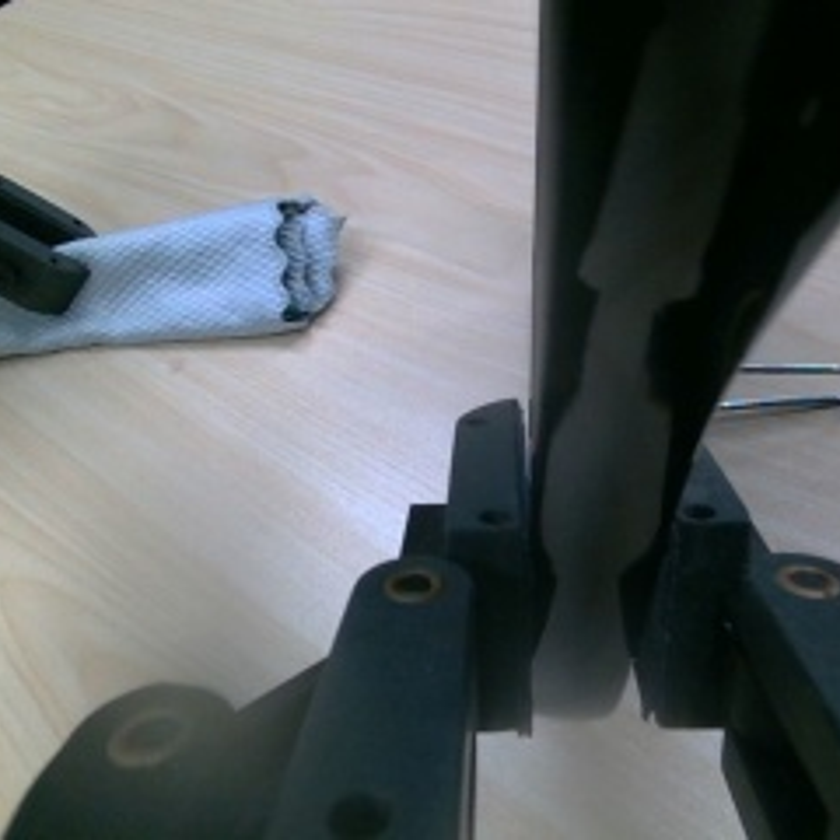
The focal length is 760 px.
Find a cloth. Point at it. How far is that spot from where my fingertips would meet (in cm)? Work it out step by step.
Where the fingertips would meet: pixel (559, 463), depth ≈ 11.2 cm
Cloth: pixel (218, 274), depth ≈ 25.5 cm
Ahead = object depth - fingertip depth = 25.5 - 11.2 = 14.3 cm
Right of the fingertips ≈ -10.3 cm
Down from the fingertips ≈ -5.5 cm
Straight-line distance = √(ahead² + right² + down²) = √(14.3² + (-10.3)² + (-5.5)²) = 18.5 cm
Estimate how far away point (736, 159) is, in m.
0.043
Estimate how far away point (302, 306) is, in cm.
25.2
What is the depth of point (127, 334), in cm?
26.4
